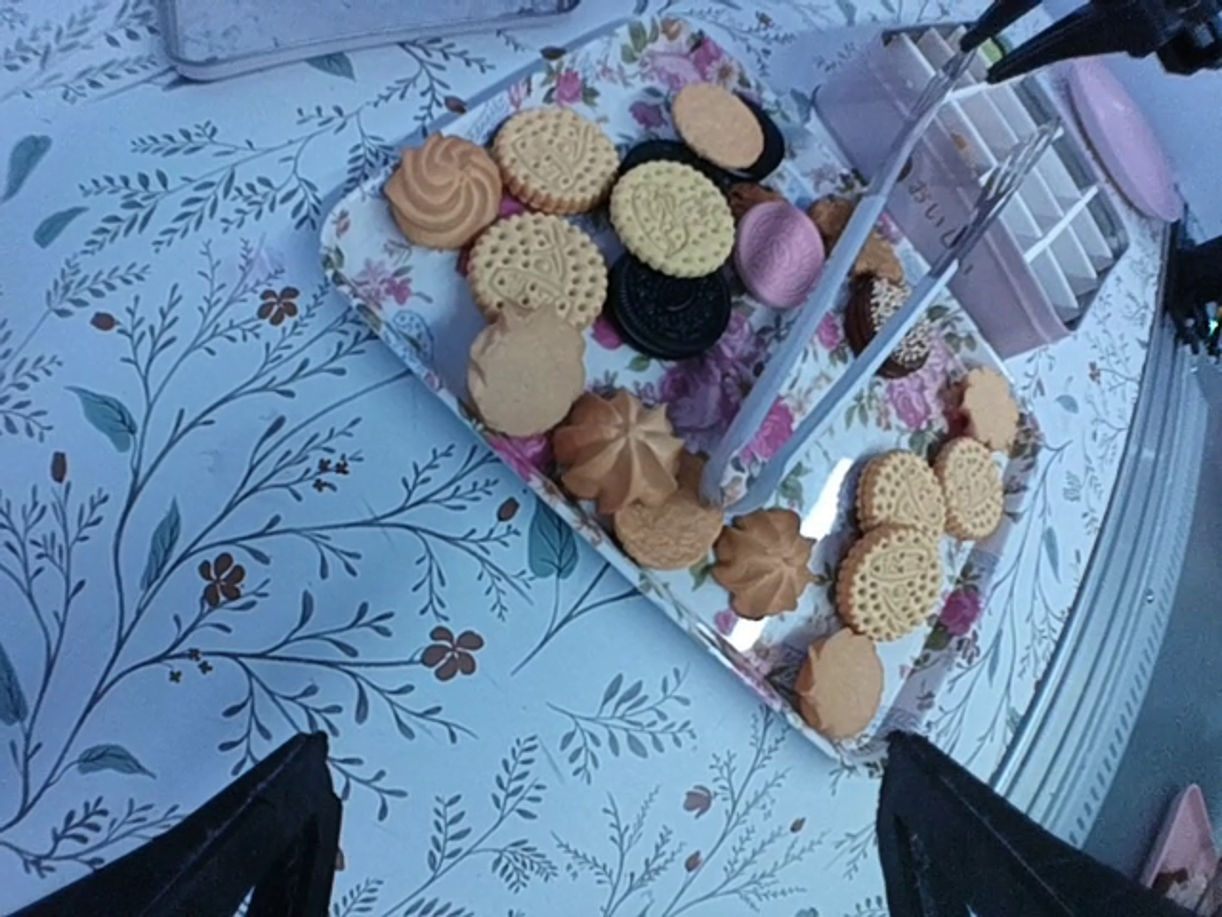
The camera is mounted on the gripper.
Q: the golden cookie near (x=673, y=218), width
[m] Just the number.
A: 0.048
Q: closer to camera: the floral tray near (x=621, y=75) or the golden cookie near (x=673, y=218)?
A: golden cookie
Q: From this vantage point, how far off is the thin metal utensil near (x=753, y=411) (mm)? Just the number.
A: 205
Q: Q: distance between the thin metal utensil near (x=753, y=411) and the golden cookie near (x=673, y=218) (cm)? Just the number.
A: 7.6
